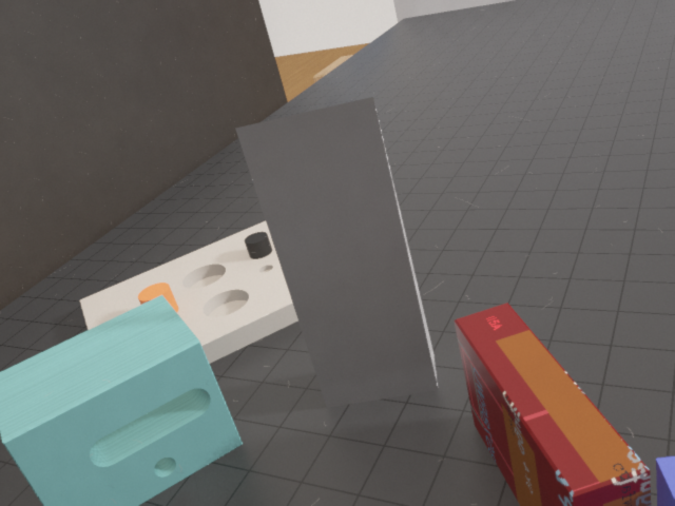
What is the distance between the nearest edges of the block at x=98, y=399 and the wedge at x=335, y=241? 4 cm.
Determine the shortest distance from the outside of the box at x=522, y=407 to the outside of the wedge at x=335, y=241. 3 cm.
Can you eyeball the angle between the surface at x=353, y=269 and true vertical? 0 degrees.
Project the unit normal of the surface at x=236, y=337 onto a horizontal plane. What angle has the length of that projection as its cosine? 0 degrees.
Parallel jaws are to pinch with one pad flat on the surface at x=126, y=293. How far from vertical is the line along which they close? 0 degrees.
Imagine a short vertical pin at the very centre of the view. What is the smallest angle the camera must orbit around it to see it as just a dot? 63 degrees.
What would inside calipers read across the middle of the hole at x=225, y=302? 3 cm.
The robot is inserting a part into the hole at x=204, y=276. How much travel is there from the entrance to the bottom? 1 cm.
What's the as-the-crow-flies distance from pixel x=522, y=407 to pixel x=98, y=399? 16 cm.
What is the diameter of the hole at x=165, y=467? 1 cm.
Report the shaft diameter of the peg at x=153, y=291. 2 cm.
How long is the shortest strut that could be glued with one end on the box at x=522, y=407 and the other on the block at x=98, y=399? 10 cm.
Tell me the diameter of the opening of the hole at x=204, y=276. 3 cm.
